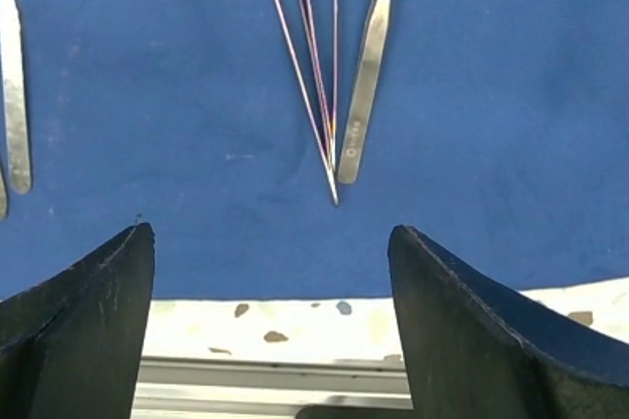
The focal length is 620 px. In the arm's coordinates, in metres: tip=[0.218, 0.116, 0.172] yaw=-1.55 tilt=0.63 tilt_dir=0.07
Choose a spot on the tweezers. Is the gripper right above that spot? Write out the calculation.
Tweezers: pixel (378, 21)
Where the gripper would land: (285, 123)
Gap right in the picture ~ 0.043 m
Gap up in the picture ~ 0.048 m
Picture right, in the arm's axes = (cos(yaw), sin(yaw)) = (cos(-1.55), sin(-1.55)) = (0.021, -1.000)
Picture up, in the arm's axes = (-sin(yaw), cos(yaw)) = (1.000, 0.021)
Move = gap right * picture right + gap up * picture up = 0.043 * (0.021, -1.000) + 0.048 * (1.000, 0.021) = (0.049, -0.042) m
Goal = tip + move = (0.218, 0.116) + (0.049, -0.042) = (0.267, 0.074) m
Distance to move = sqrt(0.049**2 + (-0.042)**2) = 0.065 m
Lined up (within 0.02 m)? 0.065 >= 0.02, so no
